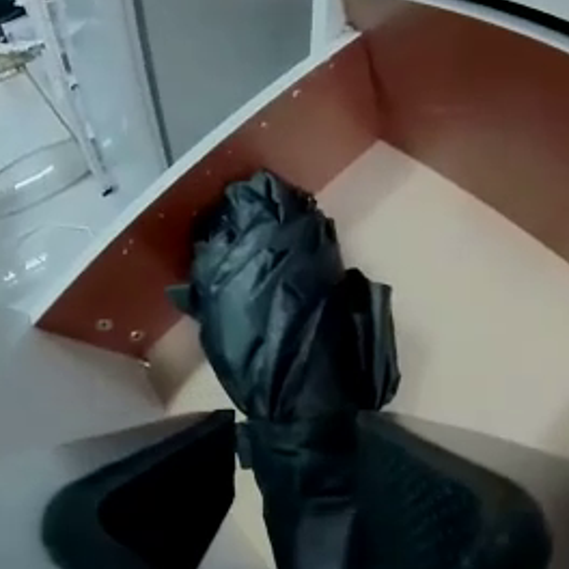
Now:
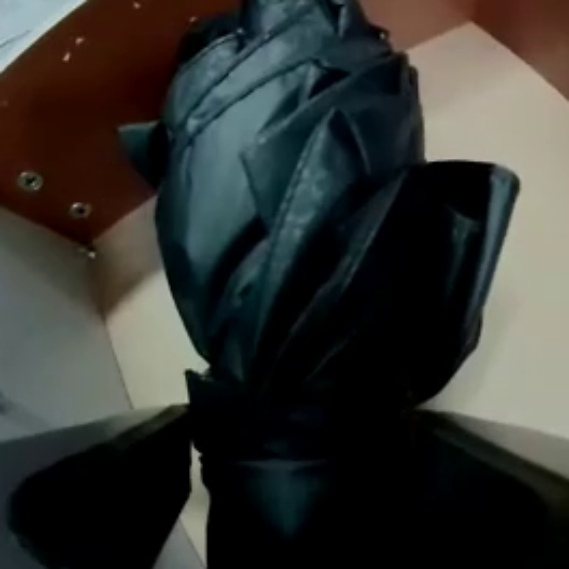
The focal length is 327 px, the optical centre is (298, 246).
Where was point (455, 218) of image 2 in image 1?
[354, 316]
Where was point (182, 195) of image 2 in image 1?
[216, 327]
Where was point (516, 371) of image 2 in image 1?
[446, 384]
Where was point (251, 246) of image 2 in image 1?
[256, 349]
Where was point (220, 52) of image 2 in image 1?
[220, 244]
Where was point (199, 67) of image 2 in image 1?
[209, 253]
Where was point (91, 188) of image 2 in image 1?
[142, 321]
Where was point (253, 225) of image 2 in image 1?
[256, 340]
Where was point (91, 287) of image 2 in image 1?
[154, 387]
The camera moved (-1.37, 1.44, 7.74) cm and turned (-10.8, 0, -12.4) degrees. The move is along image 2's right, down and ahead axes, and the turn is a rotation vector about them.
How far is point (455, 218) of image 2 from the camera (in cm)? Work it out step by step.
Same point in image 1: (354, 316)
Lens distortion: too large to triangulate
Estimated depth: about 8.8 cm
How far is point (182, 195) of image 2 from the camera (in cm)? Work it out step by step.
Same point in image 1: (216, 327)
Lens distortion: small
Without the rotation = (216, 327) rotated by (10.8, 0, 12.4) degrees = (209, 245)
Disparity in y = 245 - 195 = 50 px
Pixels from centre = 245 - 246 = -1 px
Depth = (focal length * move down - pixels from centre * move ahead) / disparity = (327 * 1.44 - (-1) * 7.74) / 50 = (470.88 - (-7.74)) / 50 = 478.62 / 50 = 9.6 cm
